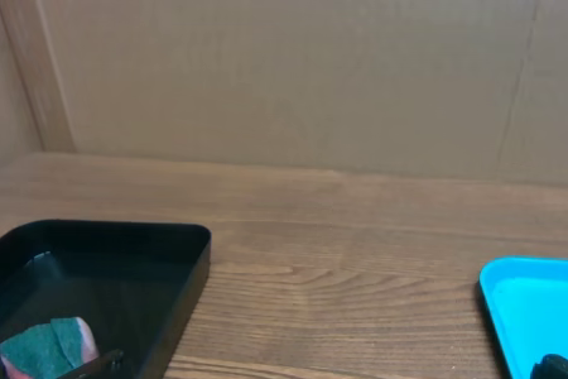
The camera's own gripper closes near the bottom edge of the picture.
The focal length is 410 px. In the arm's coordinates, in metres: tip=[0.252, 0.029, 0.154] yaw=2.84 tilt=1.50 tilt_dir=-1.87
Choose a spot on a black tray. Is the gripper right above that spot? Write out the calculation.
Black tray: pixel (115, 273)
Where the gripper would land: below the picture
Offset right in the picture ≈ -0.201 m
Offset up in the picture ≈ 0.244 m
Picture right, in the arm's axes = (cos(yaw), sin(yaw)) = (cos(2.84), sin(2.84)) = (-0.955, 0.297)
Picture up, in the arm's axes = (-sin(yaw), cos(yaw)) = (-0.297, -0.955)
Move = offset right × picture right + offset up × picture up = -0.201 × (-0.955, 0.297) + 0.244 × (-0.297, -0.955) = (0.119, -0.293) m
Target = tip + move = (0.252, 0.029) + (0.119, -0.293) = (0.371, -0.264) m
Length of the move = √(0.119² + (-0.293)²) = 0.316 m
Lined up (within 0.02 m)? 0.316 ≥ 0.02, so no
